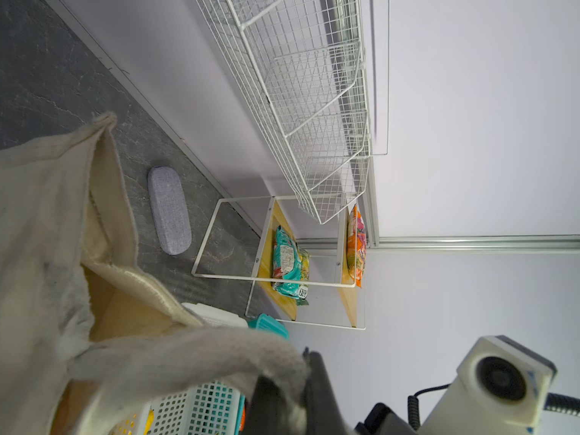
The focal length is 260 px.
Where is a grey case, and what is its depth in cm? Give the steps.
Location: (169, 206)
Edges: (152, 213), (186, 207)
Size in the image = √((186 − 152)² + (213 − 207)²) = 35 px
Actual size ≈ 6.3 cm
Distance from the camera = focal length × actual size / size in the image = 260 × 6.3 / 35 = 46.8 cm
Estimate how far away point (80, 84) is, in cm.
37.5
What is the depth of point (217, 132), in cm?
56.4
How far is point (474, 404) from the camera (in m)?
0.147
